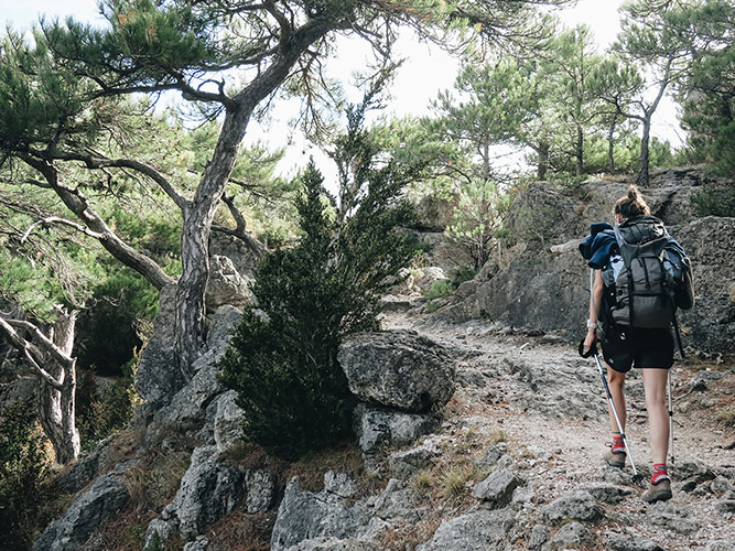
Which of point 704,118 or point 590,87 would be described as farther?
point 590,87

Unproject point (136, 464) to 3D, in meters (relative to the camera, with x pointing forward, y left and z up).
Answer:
(8.49, 3.48, -2.85)

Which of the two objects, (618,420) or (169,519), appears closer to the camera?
(618,420)

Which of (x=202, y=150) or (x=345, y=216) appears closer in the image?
(x=345, y=216)

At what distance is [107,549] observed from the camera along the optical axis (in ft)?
24.2

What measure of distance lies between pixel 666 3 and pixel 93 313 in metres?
18.4

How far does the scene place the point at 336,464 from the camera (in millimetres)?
5643

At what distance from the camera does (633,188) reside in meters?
3.92

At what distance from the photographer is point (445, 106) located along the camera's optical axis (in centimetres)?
2207

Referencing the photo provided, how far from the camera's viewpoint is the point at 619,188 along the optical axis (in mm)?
11083

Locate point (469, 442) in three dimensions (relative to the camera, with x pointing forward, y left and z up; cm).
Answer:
(516, -97, -158)

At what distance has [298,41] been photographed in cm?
1037

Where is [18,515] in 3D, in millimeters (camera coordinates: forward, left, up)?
(9069, 5563, -3827)

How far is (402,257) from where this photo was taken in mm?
6374

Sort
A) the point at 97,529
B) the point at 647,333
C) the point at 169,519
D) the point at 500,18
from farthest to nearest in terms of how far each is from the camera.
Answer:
the point at 500,18
the point at 97,529
the point at 169,519
the point at 647,333

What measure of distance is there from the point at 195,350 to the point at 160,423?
132 centimetres

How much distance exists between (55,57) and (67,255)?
473 centimetres

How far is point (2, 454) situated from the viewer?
10.1 meters

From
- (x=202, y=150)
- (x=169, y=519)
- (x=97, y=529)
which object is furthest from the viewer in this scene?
(x=202, y=150)

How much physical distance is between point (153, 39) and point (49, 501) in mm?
7587

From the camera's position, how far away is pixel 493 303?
1155 centimetres

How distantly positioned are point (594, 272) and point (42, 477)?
32.2 ft

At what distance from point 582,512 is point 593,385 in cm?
398
